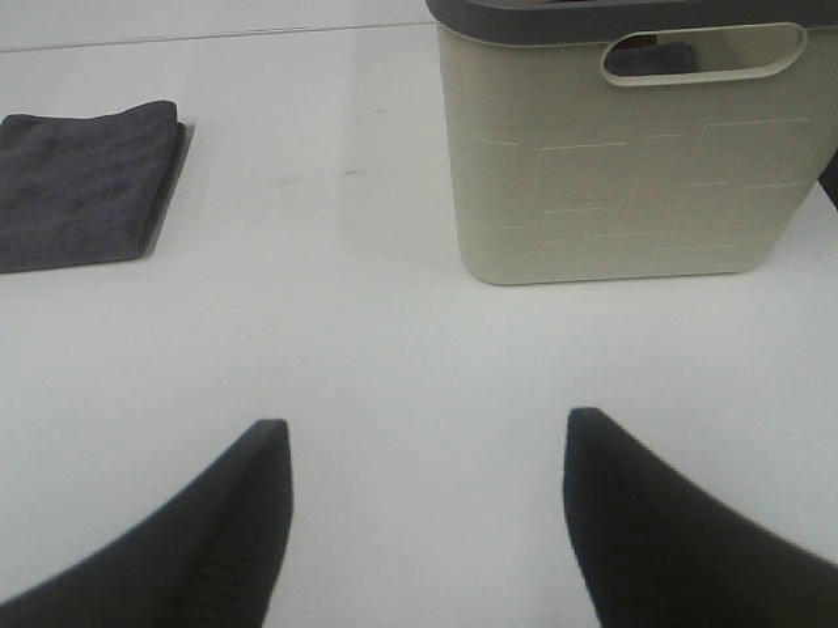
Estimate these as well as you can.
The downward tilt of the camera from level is 53 deg.
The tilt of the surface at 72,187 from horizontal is 4 deg.
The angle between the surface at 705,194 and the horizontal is 87 deg.
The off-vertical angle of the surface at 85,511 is 90 deg.
